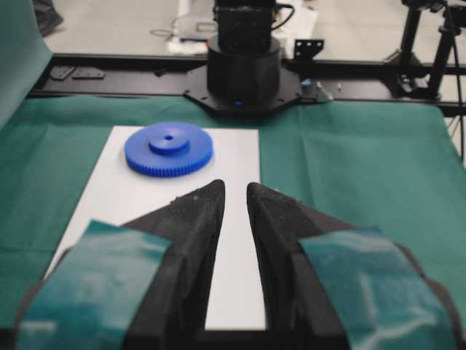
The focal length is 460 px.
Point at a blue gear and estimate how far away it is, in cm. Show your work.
Pixel: (165, 149)
Edges: (124, 150), (212, 150)
Size in pixels = 212 − 124 = 88 px
Real size ≈ 11.9 cm
Distance = focal length × real size ÷ size in pixels = 460 × 11.9 ÷ 88 = 62.2 cm
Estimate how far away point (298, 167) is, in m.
0.627
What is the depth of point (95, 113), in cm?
73.4
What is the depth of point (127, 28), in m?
1.273
